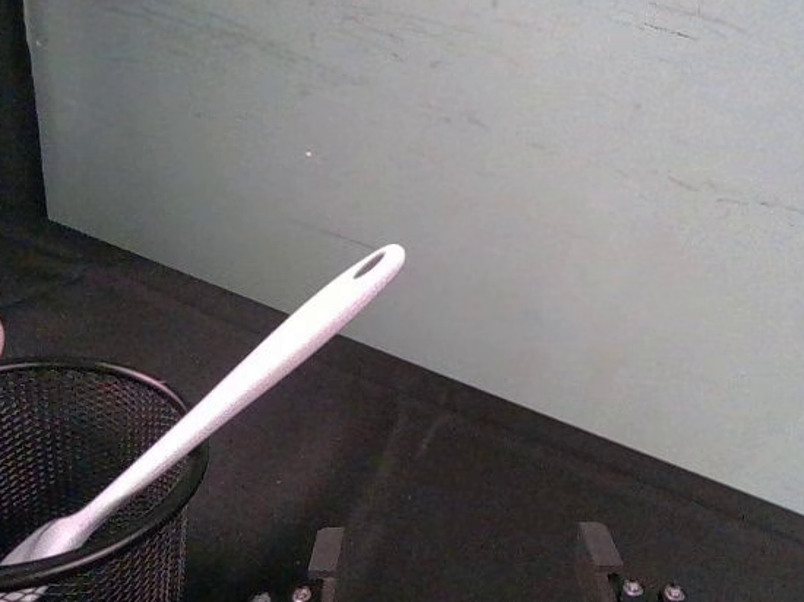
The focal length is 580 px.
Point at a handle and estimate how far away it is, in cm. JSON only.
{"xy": [342, 298], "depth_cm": 16.5}
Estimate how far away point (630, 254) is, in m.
0.650
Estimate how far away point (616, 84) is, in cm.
58.3
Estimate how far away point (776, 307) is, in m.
0.626
